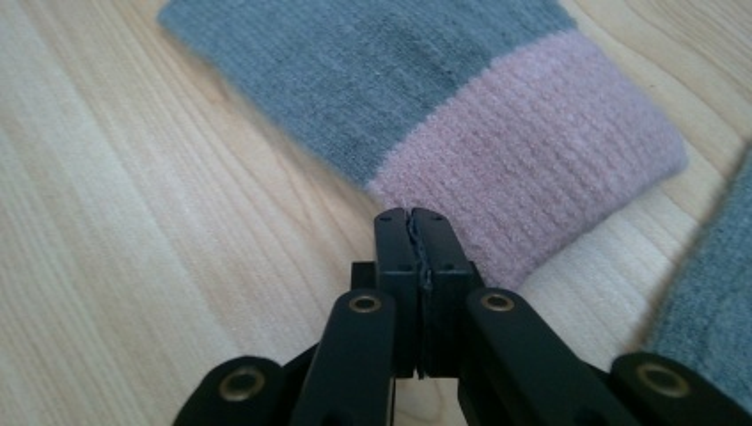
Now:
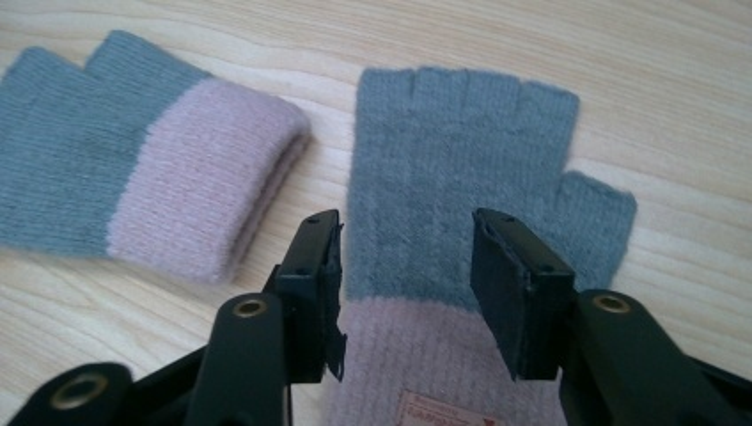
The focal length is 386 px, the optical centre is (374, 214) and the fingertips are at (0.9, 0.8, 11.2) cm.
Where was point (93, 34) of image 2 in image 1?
out of view
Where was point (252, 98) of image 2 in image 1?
[635, 95]
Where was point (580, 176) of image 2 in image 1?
out of view
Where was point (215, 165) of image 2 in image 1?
[561, 162]
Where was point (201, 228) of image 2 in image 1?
[509, 232]
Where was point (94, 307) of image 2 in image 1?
[309, 230]
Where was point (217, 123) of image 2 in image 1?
[588, 106]
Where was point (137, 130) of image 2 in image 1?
[476, 54]
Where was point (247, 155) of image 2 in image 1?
[614, 175]
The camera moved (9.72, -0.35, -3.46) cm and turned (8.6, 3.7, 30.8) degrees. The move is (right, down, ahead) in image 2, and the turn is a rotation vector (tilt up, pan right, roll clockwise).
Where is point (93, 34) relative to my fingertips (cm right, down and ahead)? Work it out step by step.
Same point in image 1: out of view, so can't triangulate
Depth by eye ≈ 19.3 cm
Right of the camera ≈ -14.2 cm
Down from the camera ≈ -9.1 cm
From the fingertips = (right, down, depth) − fingertips = (-14.2, -9.1, 19.3) − (0.9, 0.8, 11.2) = (-15.1, -9.9, 8.1) cm
Between the fingers? no
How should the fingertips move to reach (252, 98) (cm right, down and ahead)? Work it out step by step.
Same point in image 1: (635, 95)
Lens distortion: small
Without the rotation = (635, 95) rotated by (-8.6, -3.7, -30.8) degrees = (515, 57)
Parallax in x = 515 − 252 = 263 px
Pixels from centre = 515 − 374 = 141 px
Depth = (focal length × move right − pixels from centre × move ahead) / parallax = (386 × 9.72 − 141 × (-3.46)) / 263 = (3751.92 − (-487.86)) / 263 = 4239.78 / 263 = 16.1 cm
Right of the camera = (x − centre x) × depth / focal length = (252 − 374) × 16.1 / 386 = -5.1 cm
Down from the camera = (y − centre y) × depth / focal length = (98 − 214) × 16.1 / 386 = -4.8 cm
From the fingertips = (right, down, depth) − fingertips = (-5.1, -4.8, 16.1) − (0.9, 0.8, 11.2) = (-6.0, -5.6, 4.9) cm
Between the fingers? no
